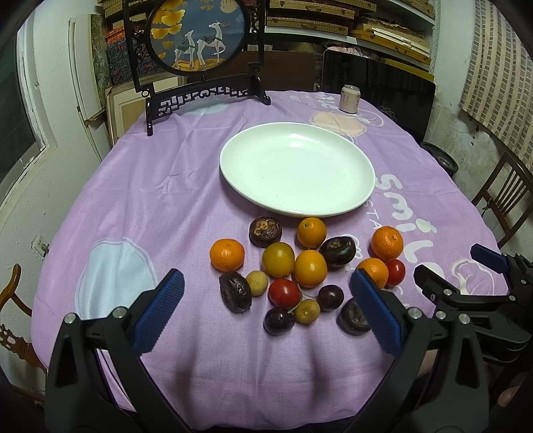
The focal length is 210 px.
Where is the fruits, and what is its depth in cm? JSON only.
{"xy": [300, 269], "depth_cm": 20.0}
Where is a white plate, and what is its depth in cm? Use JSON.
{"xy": [359, 187], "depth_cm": 30.4}
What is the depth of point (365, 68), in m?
0.980
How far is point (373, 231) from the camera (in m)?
0.263
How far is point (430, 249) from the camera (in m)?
0.234
